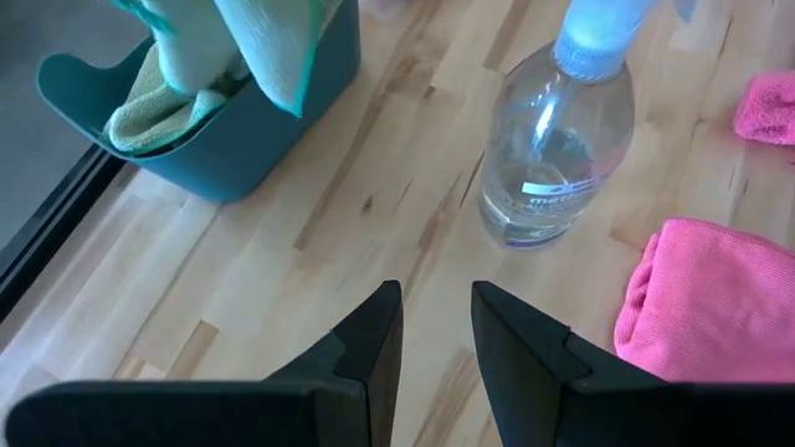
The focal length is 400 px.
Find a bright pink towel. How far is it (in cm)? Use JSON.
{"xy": [765, 111], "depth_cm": 35.5}
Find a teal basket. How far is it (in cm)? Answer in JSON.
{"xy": [221, 162], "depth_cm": 34.0}
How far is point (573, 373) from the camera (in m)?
0.060
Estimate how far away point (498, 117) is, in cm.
25.0
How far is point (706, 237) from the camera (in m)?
0.314
